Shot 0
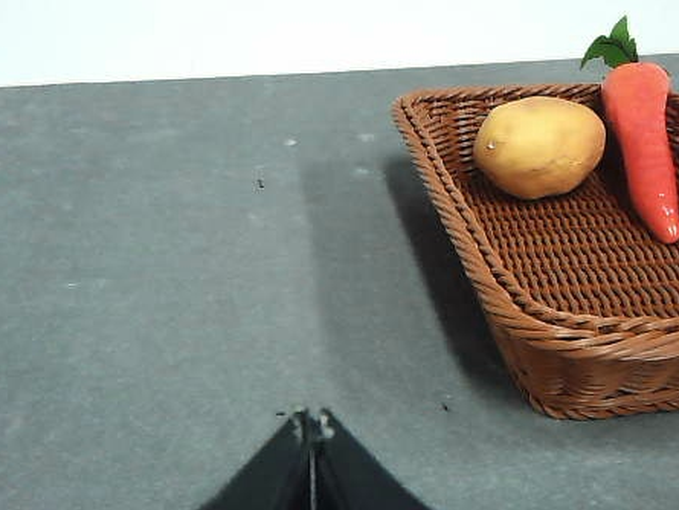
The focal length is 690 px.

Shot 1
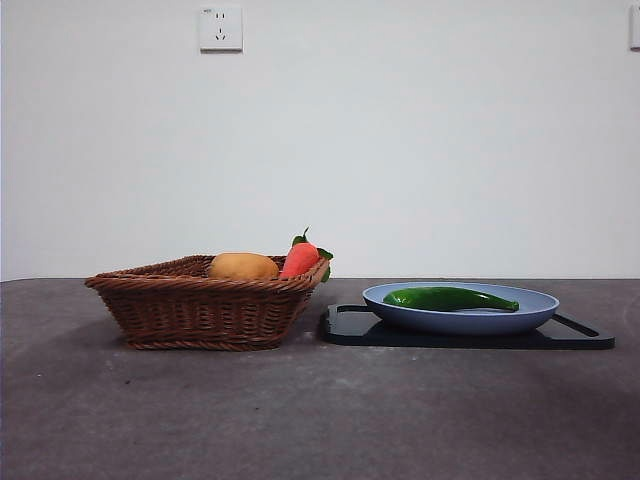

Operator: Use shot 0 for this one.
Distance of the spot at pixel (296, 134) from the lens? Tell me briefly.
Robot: 23.2 inches, roughly.
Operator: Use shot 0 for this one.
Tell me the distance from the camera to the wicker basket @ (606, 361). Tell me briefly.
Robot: Approximately 9.7 inches.
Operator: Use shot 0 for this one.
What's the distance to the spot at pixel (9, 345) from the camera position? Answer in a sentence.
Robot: I'd say 13.2 inches.
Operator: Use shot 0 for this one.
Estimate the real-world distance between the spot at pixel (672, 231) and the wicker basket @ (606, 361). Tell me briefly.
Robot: Estimated: 7.3 inches.
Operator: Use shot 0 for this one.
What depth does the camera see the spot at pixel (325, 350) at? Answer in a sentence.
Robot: It's roughly 13.3 inches from the lens.
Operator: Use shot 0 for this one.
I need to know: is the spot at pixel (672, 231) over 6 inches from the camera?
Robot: yes
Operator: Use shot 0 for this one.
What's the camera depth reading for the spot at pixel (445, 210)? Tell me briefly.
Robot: Maybe 13.2 inches.
